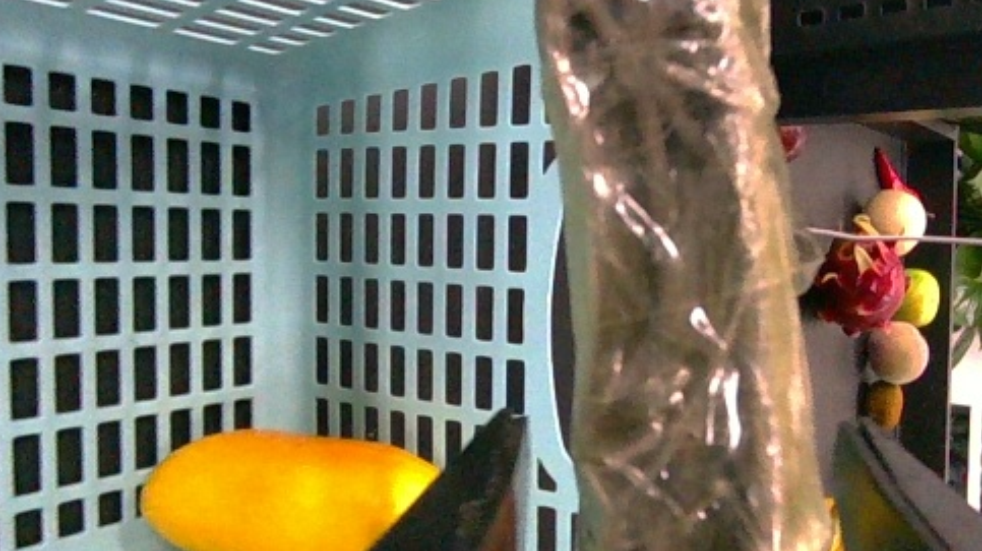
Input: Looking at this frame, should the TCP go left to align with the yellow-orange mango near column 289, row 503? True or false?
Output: True.
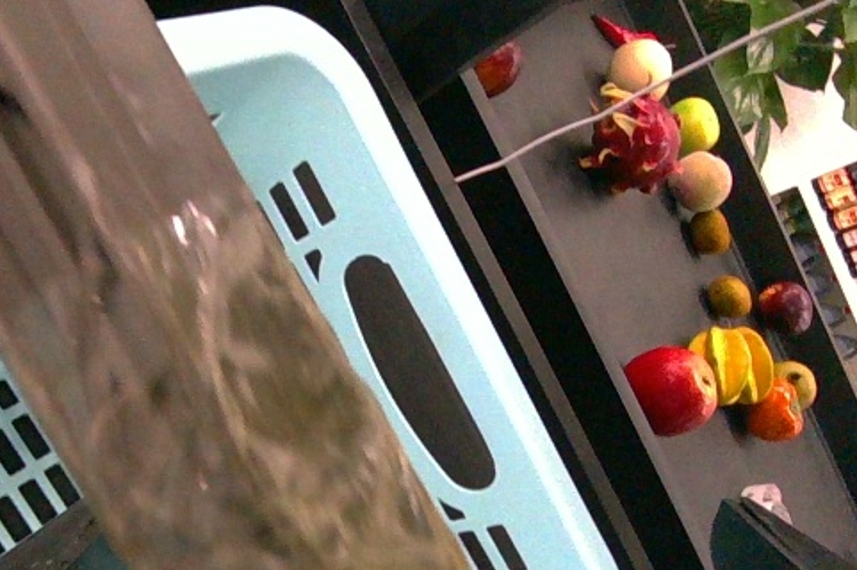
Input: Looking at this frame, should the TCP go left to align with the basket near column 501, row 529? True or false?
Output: False.
